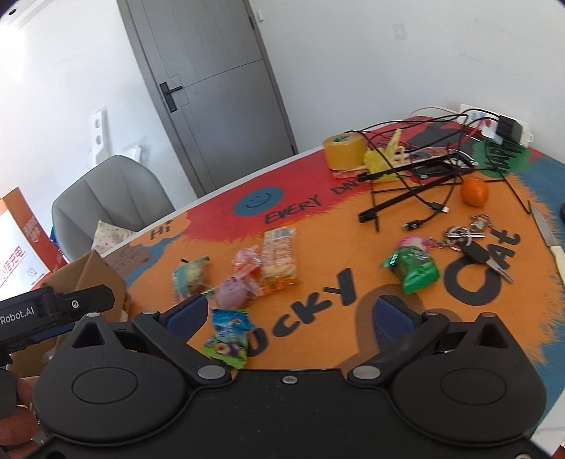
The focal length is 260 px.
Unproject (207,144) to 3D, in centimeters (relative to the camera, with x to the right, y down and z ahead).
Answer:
(-60.6, -65.4, 180.7)

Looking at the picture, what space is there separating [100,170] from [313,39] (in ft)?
3.63

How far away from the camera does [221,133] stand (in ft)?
5.94

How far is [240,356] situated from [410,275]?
0.17 metres

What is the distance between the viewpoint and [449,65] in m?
0.49

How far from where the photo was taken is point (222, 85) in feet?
5.36

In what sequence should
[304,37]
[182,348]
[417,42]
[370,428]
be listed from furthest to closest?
1. [304,37]
2. [417,42]
3. [182,348]
4. [370,428]

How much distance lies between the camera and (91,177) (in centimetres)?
80.6

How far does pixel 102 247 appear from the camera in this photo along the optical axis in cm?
76.7

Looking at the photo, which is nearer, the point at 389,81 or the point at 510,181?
the point at 510,181

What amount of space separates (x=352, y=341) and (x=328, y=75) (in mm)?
1204

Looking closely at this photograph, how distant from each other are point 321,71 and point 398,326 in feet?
4.33

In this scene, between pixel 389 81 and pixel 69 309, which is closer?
pixel 69 309

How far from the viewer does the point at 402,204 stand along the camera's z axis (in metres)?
0.35

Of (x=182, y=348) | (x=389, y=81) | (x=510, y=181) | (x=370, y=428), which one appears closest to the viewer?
(x=370, y=428)

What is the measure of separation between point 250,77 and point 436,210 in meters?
1.81

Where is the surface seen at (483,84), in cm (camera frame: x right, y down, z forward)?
(46.2, -35.4, 42.7)

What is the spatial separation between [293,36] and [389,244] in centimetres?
138.3

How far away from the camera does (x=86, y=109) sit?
1297 millimetres

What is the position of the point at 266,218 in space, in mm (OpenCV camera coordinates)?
(-38, -24, 422)

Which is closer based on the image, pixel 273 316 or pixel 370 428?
pixel 370 428

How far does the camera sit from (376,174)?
1.317 feet

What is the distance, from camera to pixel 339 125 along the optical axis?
1.25m
